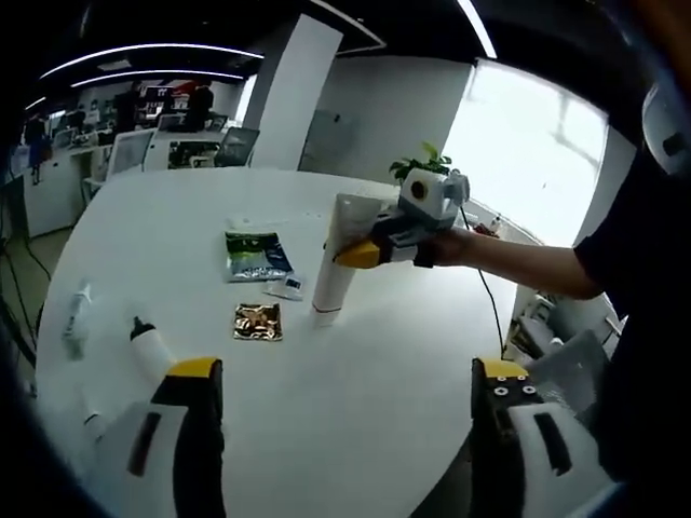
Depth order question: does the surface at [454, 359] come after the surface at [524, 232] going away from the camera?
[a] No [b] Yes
a
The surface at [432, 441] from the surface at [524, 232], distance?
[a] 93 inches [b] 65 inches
a
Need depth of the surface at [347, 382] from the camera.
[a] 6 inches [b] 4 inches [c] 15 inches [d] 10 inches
d
